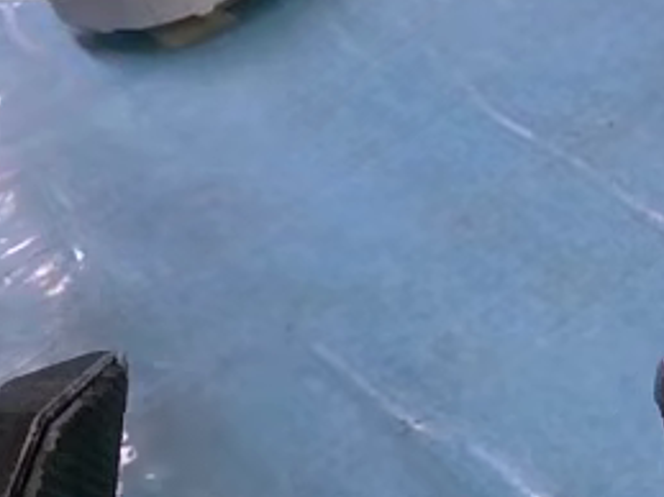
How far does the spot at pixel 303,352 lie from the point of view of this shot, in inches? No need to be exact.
8 inches
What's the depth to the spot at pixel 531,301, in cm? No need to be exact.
20 centimetres
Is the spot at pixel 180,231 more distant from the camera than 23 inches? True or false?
False
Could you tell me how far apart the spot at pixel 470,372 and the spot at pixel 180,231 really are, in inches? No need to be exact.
3 inches
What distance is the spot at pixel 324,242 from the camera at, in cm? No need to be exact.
23 centimetres
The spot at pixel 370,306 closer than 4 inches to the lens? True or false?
False
